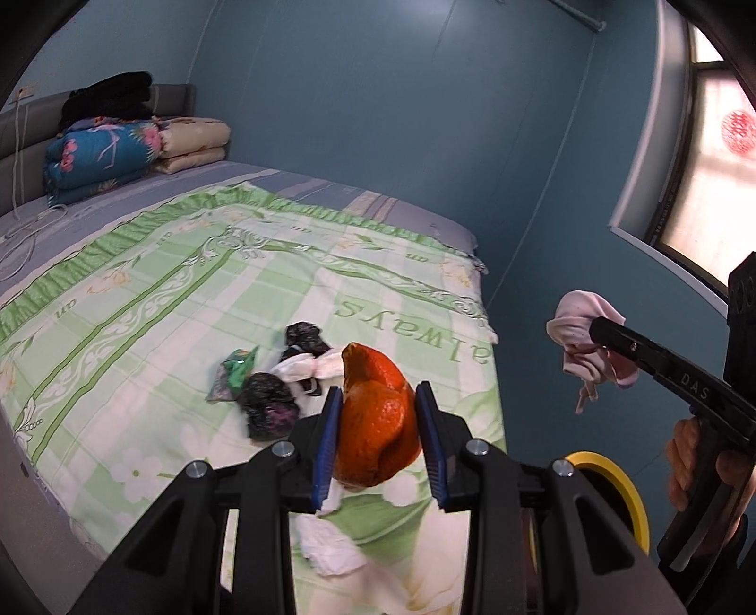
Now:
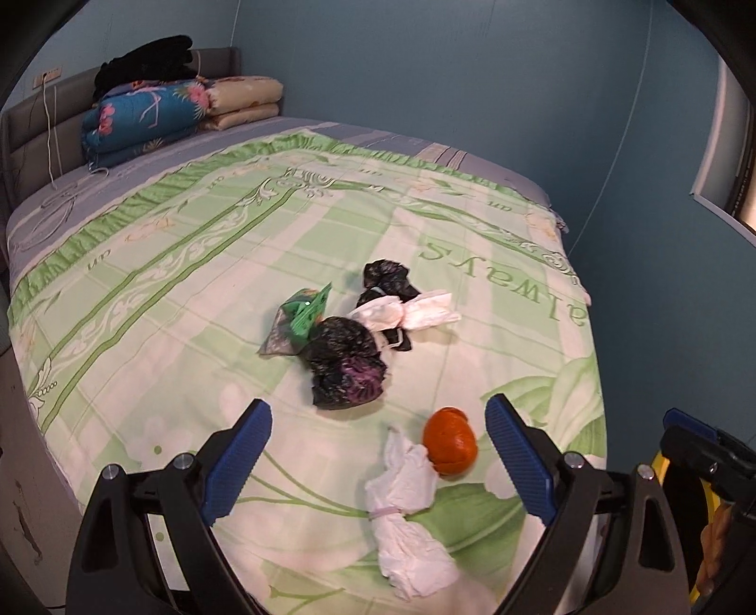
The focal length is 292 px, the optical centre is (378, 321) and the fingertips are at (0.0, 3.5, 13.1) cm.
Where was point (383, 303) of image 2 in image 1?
[297, 361]
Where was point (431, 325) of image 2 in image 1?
[338, 374]
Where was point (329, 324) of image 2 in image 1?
[256, 378]
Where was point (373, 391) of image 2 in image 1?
[290, 427]
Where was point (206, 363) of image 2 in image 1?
[168, 407]
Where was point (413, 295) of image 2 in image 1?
[324, 351]
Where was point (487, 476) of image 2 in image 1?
[385, 489]
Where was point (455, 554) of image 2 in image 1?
[362, 545]
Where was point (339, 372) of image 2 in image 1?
[264, 414]
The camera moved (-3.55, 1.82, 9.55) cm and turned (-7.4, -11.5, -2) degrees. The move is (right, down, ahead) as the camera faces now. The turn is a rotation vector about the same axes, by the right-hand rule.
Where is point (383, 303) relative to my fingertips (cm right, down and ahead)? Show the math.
Same point in image 1: (297, 361)
Lens distortion: too large to triangulate
Depth ≈ 30.7 cm
Right of the camera = (x − centre x) × depth / focal length = (383 − 378) × 30.7 / 292 = 0.5 cm
Down from the camera = (y − centre y) × depth / focal length = (303 − 321) × 30.7 / 292 = -1.9 cm
From the fingertips = (right, down, depth) − fingertips = (0.5, -1.9, 30.7) − (0.0, 3.5, 13.1) = (0.5, -5.4, 17.6) cm
Between the fingers? no
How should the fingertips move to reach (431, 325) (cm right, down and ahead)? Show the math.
Same point in image 1: (338, 374)
Lens distortion: small
With the camera's turn undone = (338, 374) rotated by (7.4, 11.5, 2) degrees = (396, 335)
Disparity in x = 396 − 431 = -35 px
Pixels from centre = 396 − 378 = 18 px
Depth = (focal length × move right − pixels from centre × move ahead) / disparity = (292 × (-3.55) − 18 × 9.55) / (-35) = (-1036.6 − 171.9) / (-35) = -1208.5 / (-35) = 34.5 cm
Right of the camera = (x − centre x) × depth / focal length = (431 − 378) × 34.5 / 292 = 6.3 cm
Down from the camera = (y − centre y) × depth / focal length = (325 − 321) × 34.5 / 292 = 0.5 cm
From the fingertips = (right, down, depth) − fingertips = (6.3, 0.5, 34.5) − (0.0, 3.5, 13.1) = (6.3, -3.0, 21.4) cm
Between the fingers? no
